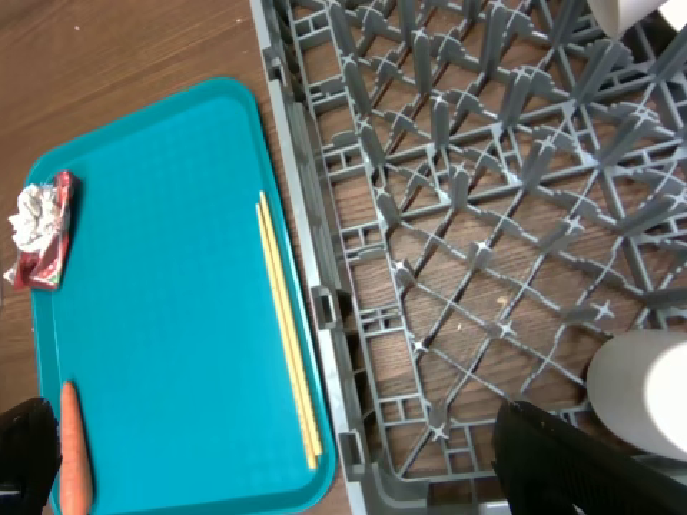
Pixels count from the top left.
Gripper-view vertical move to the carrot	down
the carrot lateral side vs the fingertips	left
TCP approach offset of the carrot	23 centimeters
